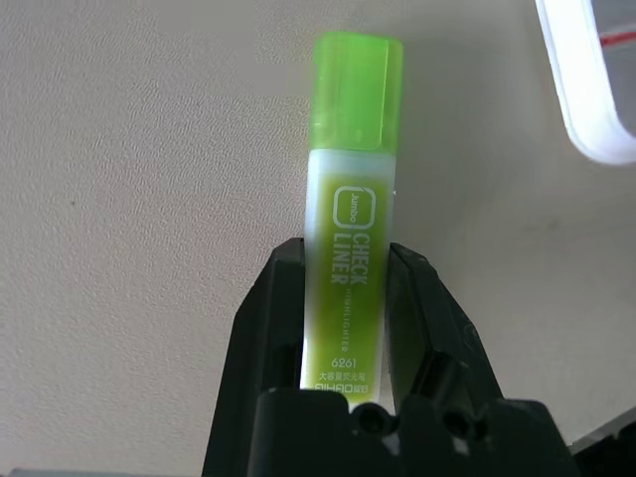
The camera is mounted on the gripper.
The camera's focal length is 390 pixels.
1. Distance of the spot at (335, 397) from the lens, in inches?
2.4 inches.
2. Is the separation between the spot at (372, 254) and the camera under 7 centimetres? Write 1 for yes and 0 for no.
0
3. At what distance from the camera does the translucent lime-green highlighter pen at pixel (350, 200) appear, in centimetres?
10.3 centimetres.
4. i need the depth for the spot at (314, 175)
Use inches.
4.1 inches.
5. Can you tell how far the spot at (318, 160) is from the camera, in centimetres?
10.3 centimetres.
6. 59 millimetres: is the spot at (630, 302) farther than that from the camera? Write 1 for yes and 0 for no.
1
